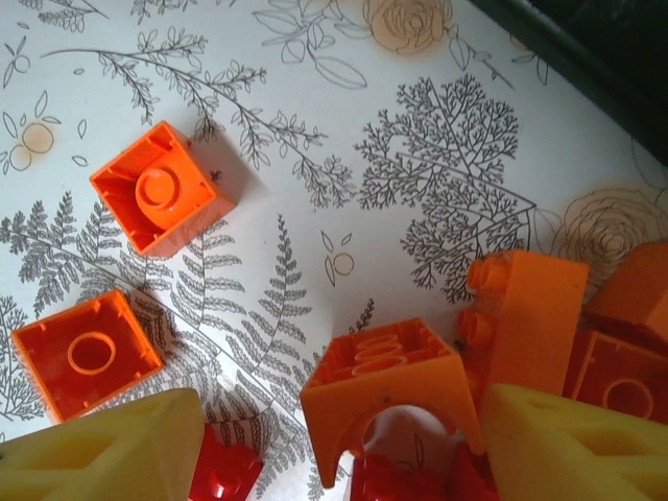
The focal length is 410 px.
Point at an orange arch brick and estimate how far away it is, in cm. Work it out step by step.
Pixel: (385, 381)
Endpoints: (304, 418), (467, 381)
Size in the image = √((467 − 304)² + (418 − 381)²) = 167 px
Actual size ≈ 3.2 cm
Depth = focal length × actual size / size in the image = 410 × 3.2 / 167 = 7.9 cm
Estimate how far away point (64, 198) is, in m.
0.15
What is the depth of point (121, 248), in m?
0.15
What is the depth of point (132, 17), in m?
0.15
